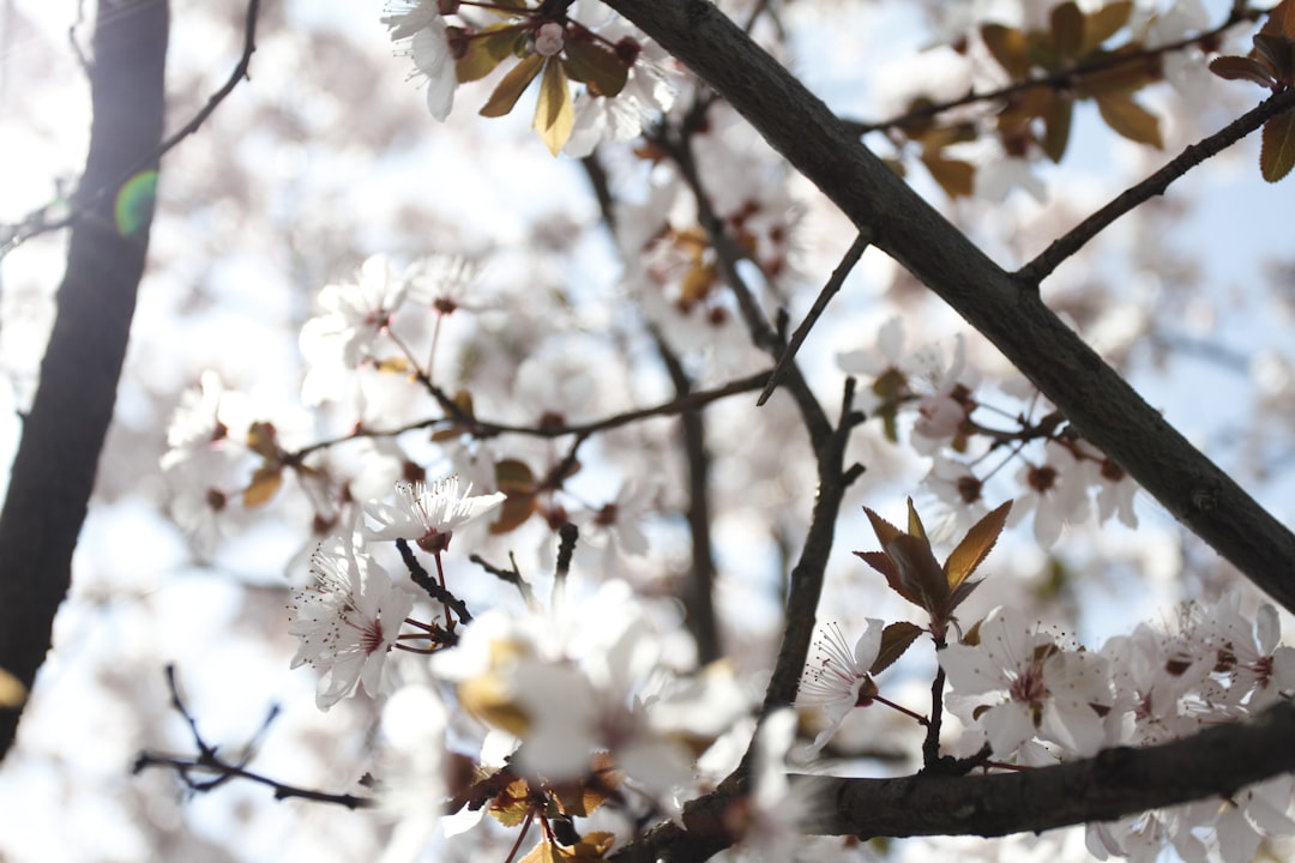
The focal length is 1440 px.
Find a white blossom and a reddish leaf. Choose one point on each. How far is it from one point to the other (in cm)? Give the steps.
White blossom: pixel (1030, 687), depth ≈ 24.9 cm
Reddish leaf: pixel (975, 547), depth ≈ 25.0 cm
Gap in the image plane ≈ 2.6 cm
Depth gap = 25.0 - 24.9 = 0.1 cm
Distance = sqrt(gap in the image plane^2 + depth gap^2) = sqrt(2.6^2 + 0.1^2) = 2.6 cm
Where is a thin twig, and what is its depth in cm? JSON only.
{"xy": [540, 429], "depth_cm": 35.0}
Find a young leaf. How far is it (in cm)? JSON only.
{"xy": [554, 109], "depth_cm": 29.1}
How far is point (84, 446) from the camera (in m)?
0.321
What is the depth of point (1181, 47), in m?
0.389
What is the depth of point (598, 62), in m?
0.283
